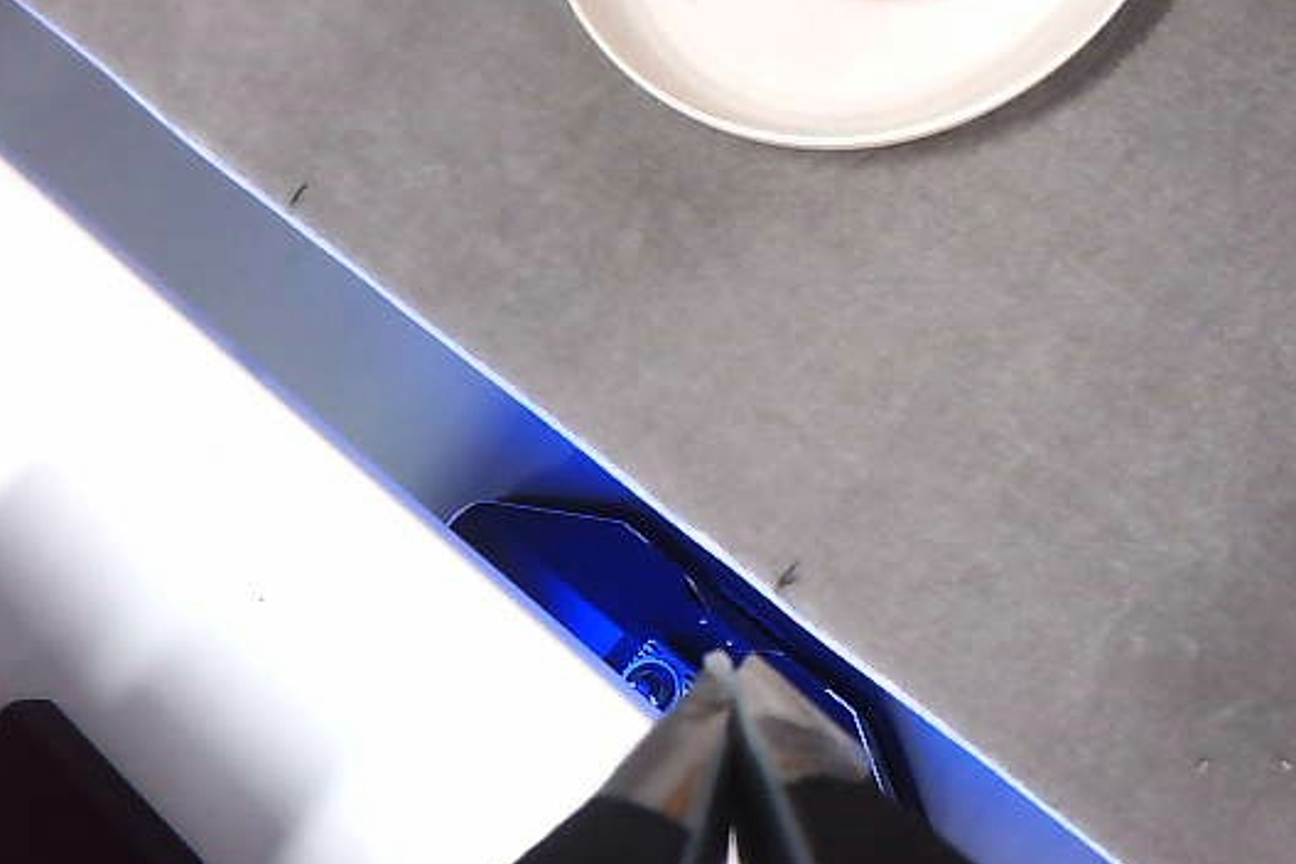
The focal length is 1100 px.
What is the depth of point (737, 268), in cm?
35.5
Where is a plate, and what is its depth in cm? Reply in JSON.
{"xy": [742, 30], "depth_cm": 36.4}
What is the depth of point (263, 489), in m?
0.374
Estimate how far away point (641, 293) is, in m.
0.360
